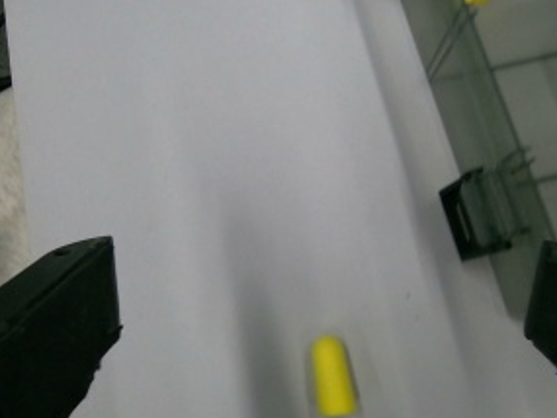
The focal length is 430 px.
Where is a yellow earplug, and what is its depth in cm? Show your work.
Pixel: (333, 376)
Edge pixels: (329, 335), (339, 415)
Apparent size = sqrt((339 - 329)**2 + (415 - 335)**2) = 81 px
Physical size ~ 2.5 cm
Depth = focal length * physical size / apparent size = 430 * 2.5 / 81 = 13.3 cm
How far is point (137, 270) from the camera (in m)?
0.156
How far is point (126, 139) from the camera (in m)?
0.166
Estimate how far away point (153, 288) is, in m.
0.155
